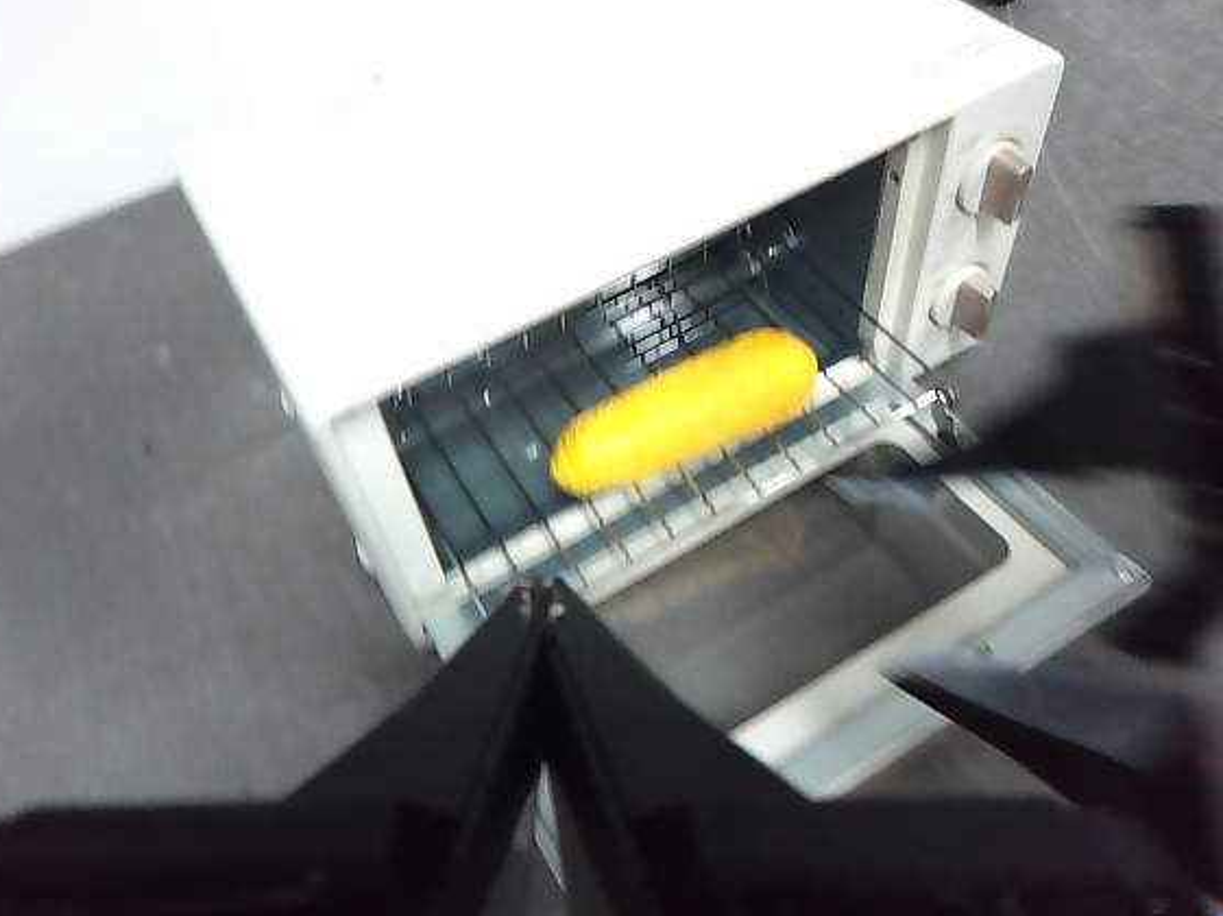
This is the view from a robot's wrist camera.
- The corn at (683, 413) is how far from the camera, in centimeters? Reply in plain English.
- Looking through the camera, the corn at (683, 413) is about 44.8 centimeters away.
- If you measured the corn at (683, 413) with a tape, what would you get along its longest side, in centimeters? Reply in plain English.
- The estimated length of the corn at (683, 413) is 13.8 centimeters.
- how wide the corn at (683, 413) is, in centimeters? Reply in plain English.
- A gripper closing on the corn at (683, 413) needs an opening of about 4.4 centimeters.
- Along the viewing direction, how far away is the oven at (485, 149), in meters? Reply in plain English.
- The oven at (485, 149) sits 0.436 meters from the camera.
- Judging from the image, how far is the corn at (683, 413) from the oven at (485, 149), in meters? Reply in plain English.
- The corn at (683, 413) and the oven at (485, 149) sit about 0.147 meters from each other.
